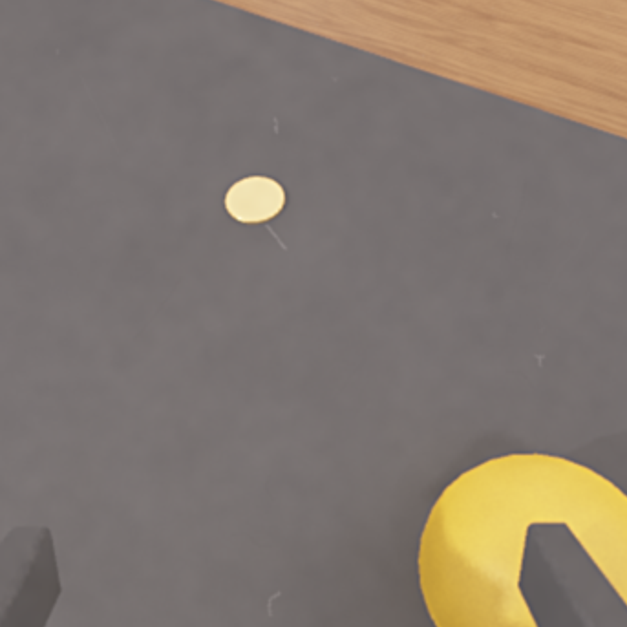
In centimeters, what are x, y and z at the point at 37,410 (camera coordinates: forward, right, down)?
(22.1, -9.7, 3.4)

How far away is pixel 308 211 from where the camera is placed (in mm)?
267

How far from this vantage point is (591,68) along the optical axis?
1.654 meters

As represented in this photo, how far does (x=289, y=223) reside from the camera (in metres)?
0.263

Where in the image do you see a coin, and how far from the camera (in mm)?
[255, 200], 268 mm

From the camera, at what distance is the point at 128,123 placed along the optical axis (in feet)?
0.984

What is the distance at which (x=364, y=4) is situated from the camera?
6.035 ft

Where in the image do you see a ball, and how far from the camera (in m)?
(490, 552), 0.141 m

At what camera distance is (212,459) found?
0.687ft

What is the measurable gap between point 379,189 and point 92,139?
0.433 ft

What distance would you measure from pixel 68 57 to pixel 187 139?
91mm

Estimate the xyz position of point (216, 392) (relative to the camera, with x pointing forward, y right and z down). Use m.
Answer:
(0.223, -0.034, 0.027)

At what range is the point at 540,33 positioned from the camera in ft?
5.694

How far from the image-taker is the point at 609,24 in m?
1.743
